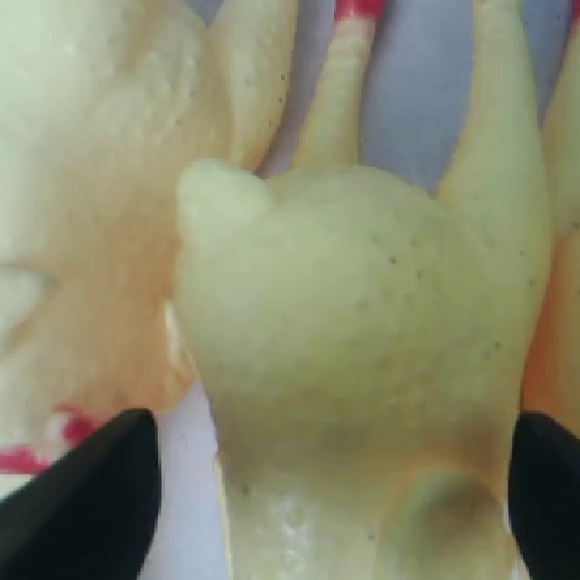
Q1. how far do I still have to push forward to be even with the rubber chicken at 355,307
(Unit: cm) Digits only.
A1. 0.7

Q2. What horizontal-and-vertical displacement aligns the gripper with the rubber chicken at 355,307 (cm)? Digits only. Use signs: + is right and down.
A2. [0.3, -2.7]

